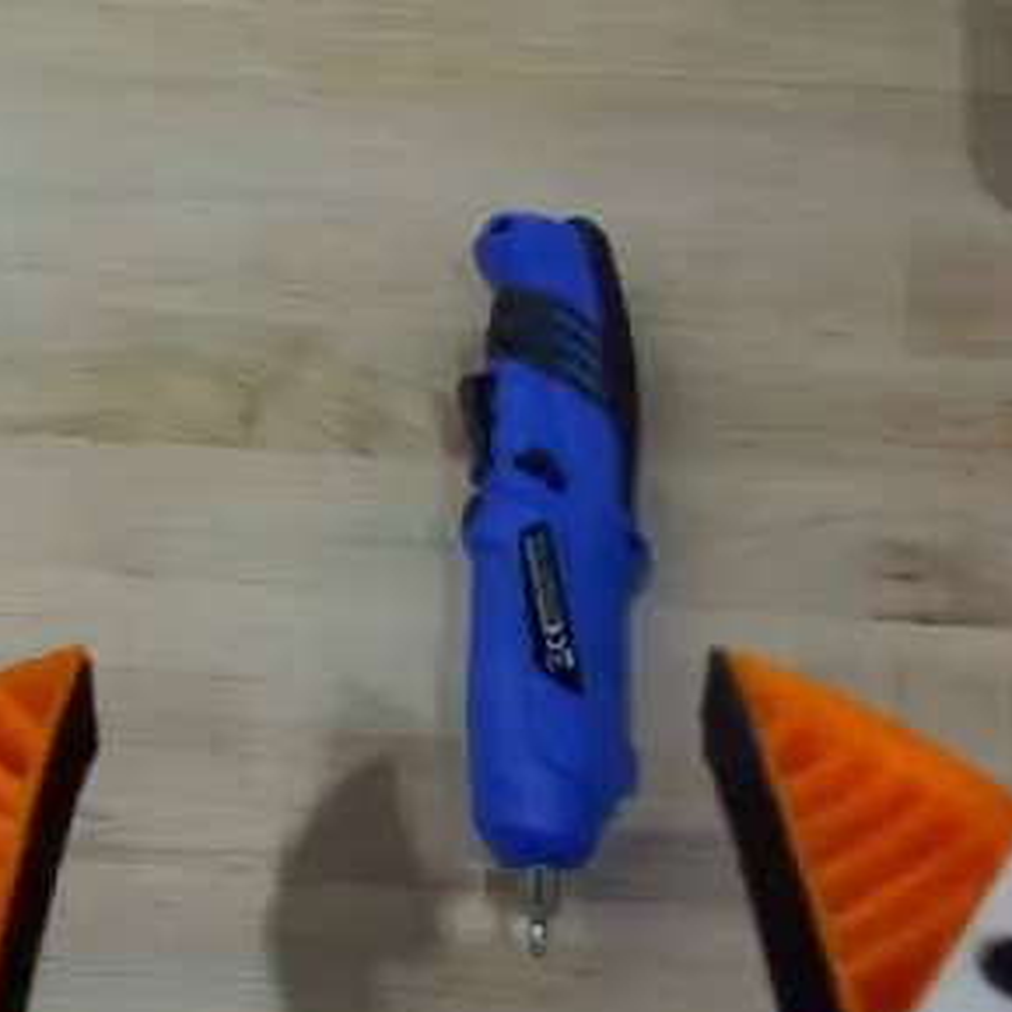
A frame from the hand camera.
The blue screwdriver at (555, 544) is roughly 0.048 metres across.
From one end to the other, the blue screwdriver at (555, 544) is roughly 0.202 metres.
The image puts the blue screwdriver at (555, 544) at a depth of 0.373 metres.
